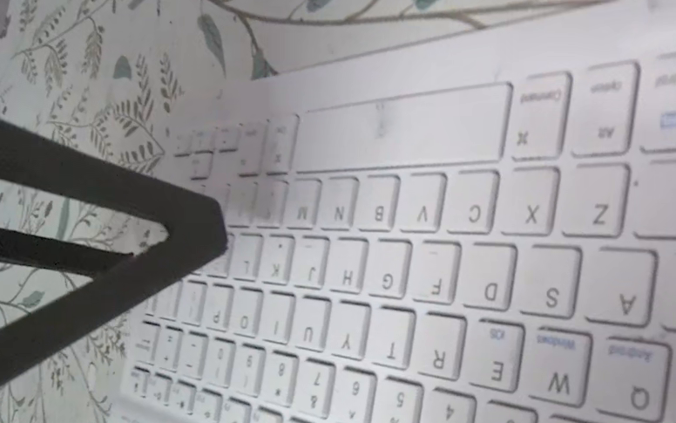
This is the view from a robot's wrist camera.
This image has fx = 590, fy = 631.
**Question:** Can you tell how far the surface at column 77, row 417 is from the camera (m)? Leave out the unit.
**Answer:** 0.299

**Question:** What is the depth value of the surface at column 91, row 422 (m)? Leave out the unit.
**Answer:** 0.289

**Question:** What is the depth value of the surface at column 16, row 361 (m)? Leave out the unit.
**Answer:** 0.155

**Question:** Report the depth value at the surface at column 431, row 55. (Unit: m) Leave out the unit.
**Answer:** 0.176

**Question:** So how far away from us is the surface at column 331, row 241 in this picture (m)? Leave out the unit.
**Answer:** 0.183

